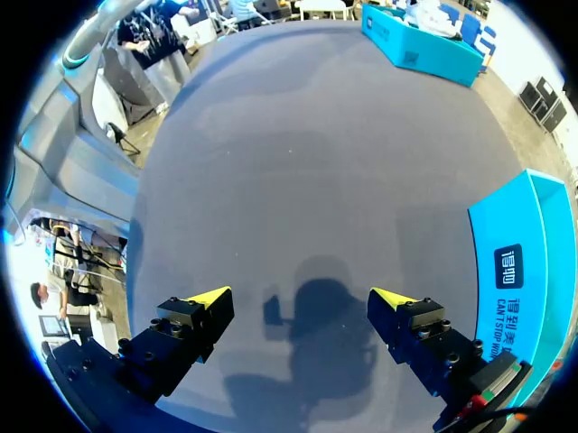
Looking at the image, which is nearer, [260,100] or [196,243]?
[196,243]

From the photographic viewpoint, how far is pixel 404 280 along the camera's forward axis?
210 mm

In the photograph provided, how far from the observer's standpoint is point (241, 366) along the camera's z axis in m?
0.200

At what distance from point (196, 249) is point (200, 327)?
216 millimetres

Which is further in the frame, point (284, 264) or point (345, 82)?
point (345, 82)

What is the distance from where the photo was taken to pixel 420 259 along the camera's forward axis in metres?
0.214

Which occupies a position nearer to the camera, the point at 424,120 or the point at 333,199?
the point at 333,199

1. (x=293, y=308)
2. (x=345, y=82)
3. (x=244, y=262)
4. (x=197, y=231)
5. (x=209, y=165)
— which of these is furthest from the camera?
(x=345, y=82)

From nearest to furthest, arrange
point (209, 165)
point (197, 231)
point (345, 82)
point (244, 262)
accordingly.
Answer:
point (244, 262), point (197, 231), point (209, 165), point (345, 82)

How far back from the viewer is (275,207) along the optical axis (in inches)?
10.08

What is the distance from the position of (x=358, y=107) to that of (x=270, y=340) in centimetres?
39.9

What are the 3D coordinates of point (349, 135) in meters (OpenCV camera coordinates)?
(0.078, -0.139, 0.276)

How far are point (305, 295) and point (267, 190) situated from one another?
15.1cm

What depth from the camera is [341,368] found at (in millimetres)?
188

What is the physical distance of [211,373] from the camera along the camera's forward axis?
0.645 ft

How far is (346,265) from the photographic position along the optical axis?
0.225 metres

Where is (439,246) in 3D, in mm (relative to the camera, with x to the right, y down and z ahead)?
(194, 35, 215)

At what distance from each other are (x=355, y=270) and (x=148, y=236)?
14.05 inches

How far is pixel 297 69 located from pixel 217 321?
49.6cm

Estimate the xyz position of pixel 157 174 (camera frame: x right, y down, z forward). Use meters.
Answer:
(-0.304, -0.100, 0.307)

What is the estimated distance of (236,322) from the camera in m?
0.219

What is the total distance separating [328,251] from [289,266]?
52mm

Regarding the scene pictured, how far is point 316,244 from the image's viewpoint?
0.236m
